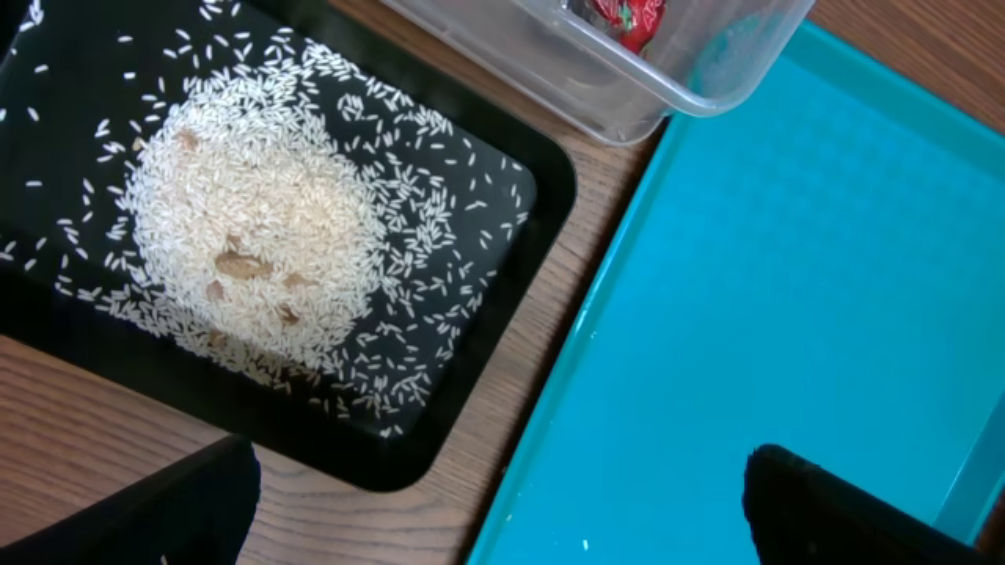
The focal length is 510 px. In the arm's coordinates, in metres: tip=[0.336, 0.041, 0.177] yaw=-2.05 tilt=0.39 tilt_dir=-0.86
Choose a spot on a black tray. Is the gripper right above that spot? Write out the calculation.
Black tray: pixel (47, 320)
Where the gripper would land: (451, 314)
Offset right in the image ≈ -0.188 m
Offset up in the image ≈ 0.000 m
Image right, in the arm's axes = (cos(yaw), sin(yaw)) = (cos(-2.05), sin(-2.05)) = (-0.461, -0.887)
Image up, in the arm's axes = (-sin(yaw), cos(yaw)) = (0.887, -0.461)
Move = offset right · image right + offset up · image up = -0.188 · (-0.461, -0.887) + 0.000 · (0.887, -0.461) = (0.087, 0.167) m
New position = tip + move = (0.336, 0.041) + (0.087, 0.167) = (0.423, 0.208) m
Length of the move = √(0.087² + 0.167²) = 0.188 m
Lined up (within 0.02 m)? 0.188 ≥ 0.02, so no
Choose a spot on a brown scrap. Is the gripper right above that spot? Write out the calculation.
Brown scrap: pixel (239, 266)
Where the gripper would land: (451, 314)
Offset right in the image ≈ -0.105 m
Offset up in the image ≈ 0.025 m
Image right, in the arm's axes = (cos(yaw), sin(yaw)) = (cos(-2.05), sin(-2.05)) = (-0.461, -0.887)
Image up, in the arm's axes = (-sin(yaw), cos(yaw)) = (0.887, -0.461)
Move = offset right · image right + offset up · image up = -0.105 · (-0.461, -0.887) + 0.025 · (0.887, -0.461) = (0.071, 0.082) m
New position = tip + move = (0.336, 0.041) + (0.071, 0.082) = (0.407, 0.123) m
Length of the move = √(0.071² + 0.082²) = 0.108 m
Lined up (within 0.02 m)? 0.108 ≥ 0.02, so no
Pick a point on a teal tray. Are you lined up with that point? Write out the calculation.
Teal tray: pixel (790, 322)
Where the gripper would land: (451, 314)
Offset right in the image ≈ 0.200 m
Offset up in the image ≈ -0.007 m
Image right, in the arm's axes = (cos(yaw), sin(yaw)) = (cos(-2.05), sin(-2.05)) = (-0.461, -0.887)
Image up, in the arm's axes = (-sin(yaw), cos(yaw)) = (0.887, -0.461)
Move = offset right · image right + offset up · image up = 0.200 · (-0.461, -0.887) + (-0.007) · (0.887, -0.461) = (-0.098, -0.174) m
New position = tip + move = (0.336, 0.041) + (-0.098, -0.174) = (0.238, -0.133) m
Length of the move = √((-0.098)² + (-0.174)²) = 0.200 m
Lined up (within 0.02 m)? 0.200 ≥ 0.02, so no
